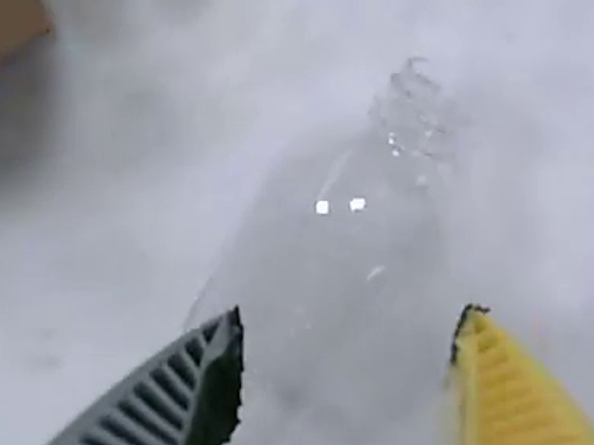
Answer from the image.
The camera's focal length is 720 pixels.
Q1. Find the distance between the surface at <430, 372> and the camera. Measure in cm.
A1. 20.5

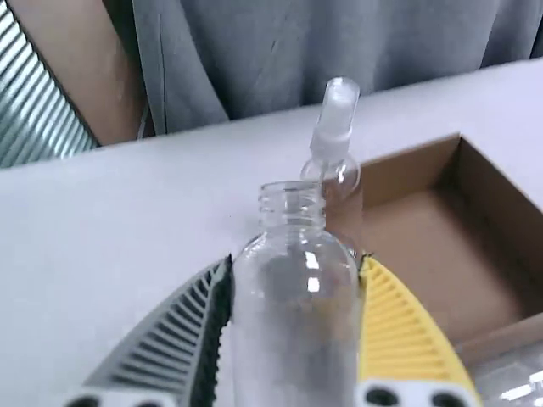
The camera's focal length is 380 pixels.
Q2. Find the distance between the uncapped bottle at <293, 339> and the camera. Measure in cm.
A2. 11.4

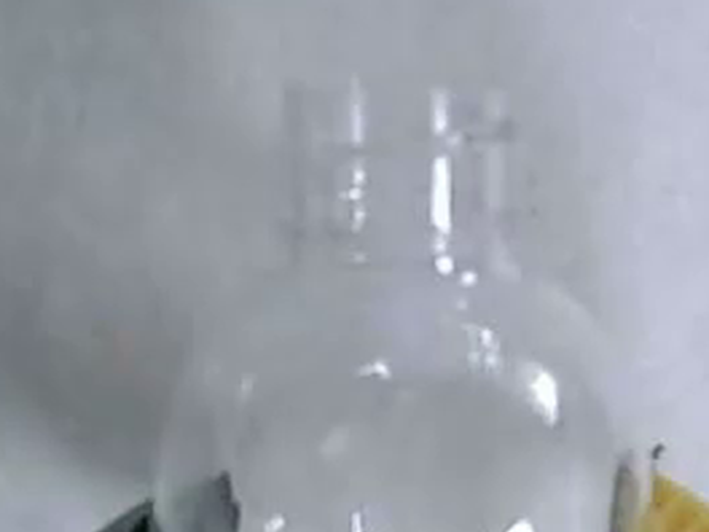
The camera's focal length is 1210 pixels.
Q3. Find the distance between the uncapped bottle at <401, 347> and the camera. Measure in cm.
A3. 11.3

